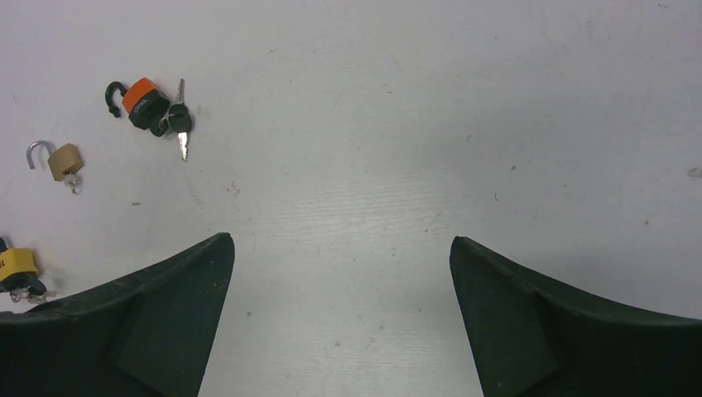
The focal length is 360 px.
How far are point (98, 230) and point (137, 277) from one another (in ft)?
1.298

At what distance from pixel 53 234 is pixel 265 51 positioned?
33.9cm

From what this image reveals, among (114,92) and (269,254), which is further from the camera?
(114,92)

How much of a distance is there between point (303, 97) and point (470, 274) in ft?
0.946

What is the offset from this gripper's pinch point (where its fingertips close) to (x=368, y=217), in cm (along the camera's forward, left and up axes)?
(18.7, -2.2, 0.0)

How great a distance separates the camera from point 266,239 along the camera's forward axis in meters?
0.360

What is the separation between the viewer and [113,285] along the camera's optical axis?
90 millimetres

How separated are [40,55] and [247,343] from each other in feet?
1.540

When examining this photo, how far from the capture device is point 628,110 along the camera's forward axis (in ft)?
0.959

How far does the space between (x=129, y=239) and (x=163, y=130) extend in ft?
0.425

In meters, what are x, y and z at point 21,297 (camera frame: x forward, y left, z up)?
(0.420, 0.388, -0.118)

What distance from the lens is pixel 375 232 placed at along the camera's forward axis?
33.3 centimetres

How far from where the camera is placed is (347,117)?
35.3 centimetres

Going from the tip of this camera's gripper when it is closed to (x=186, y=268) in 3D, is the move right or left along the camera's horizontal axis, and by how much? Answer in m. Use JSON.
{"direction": "left", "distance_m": 0.045}

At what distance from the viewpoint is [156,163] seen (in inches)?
15.90

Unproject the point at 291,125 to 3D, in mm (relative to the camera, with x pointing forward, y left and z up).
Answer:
(367, 58, 74)

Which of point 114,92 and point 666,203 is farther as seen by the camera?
point 114,92

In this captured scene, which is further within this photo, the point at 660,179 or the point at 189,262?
the point at 660,179

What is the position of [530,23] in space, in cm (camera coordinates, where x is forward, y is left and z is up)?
(32.0, -16.3, 15.7)

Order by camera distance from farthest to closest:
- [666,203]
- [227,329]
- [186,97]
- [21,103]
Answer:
[21,103]
[186,97]
[227,329]
[666,203]

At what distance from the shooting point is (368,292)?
1.079ft

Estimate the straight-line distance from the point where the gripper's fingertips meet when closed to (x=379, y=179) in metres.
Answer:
0.194

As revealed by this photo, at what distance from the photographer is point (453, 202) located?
319 mm

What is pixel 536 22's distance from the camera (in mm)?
318

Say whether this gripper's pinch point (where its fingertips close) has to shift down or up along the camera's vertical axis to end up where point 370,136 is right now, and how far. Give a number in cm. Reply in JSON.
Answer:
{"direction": "up", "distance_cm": 7.8}

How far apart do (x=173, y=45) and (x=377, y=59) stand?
245 millimetres

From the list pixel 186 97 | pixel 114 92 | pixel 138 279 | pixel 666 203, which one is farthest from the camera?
pixel 114 92
